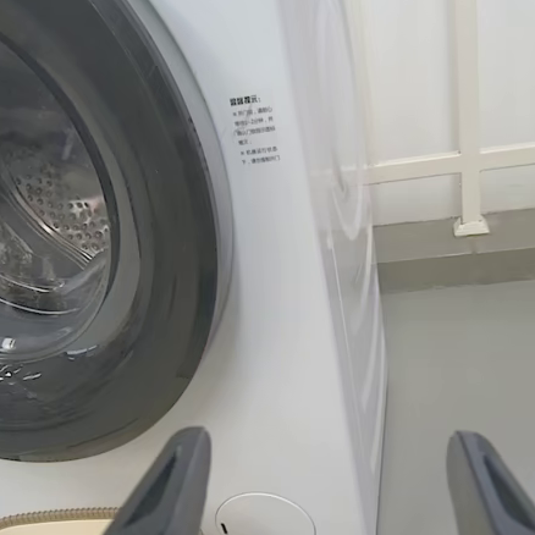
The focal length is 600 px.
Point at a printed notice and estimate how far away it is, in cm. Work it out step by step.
Location: (253, 115)
Edges: (250, 95), (258, 163)
Apparent size = √((258 - 250)² + (163 - 95)²) = 68 px
Physical size ≈ 4.6 cm
Depth = focal length · physical size / apparent size = 600 · 4.6 / 68 = 40.6 cm
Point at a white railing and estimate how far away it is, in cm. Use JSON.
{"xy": [470, 161], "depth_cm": 115.4}
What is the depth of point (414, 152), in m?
1.21
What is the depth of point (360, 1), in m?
1.09
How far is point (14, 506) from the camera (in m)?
0.66
